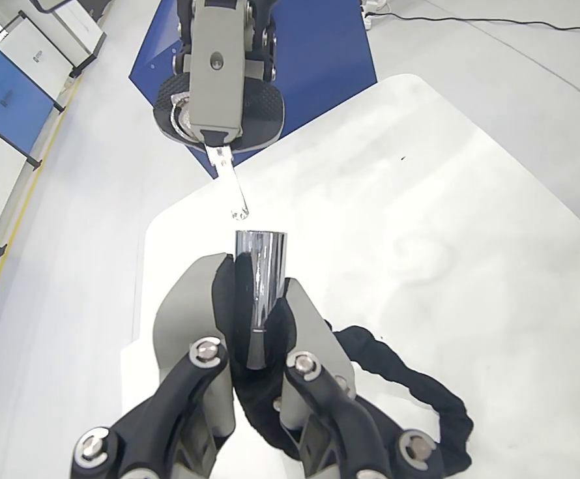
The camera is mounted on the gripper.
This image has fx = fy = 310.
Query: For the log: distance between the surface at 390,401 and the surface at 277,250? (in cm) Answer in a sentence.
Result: They're about 26.1 cm apart.
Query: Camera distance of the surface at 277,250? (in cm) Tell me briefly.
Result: Somewhere near 12.1 cm.
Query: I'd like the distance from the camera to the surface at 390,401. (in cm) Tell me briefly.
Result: Approximately 30.1 cm.
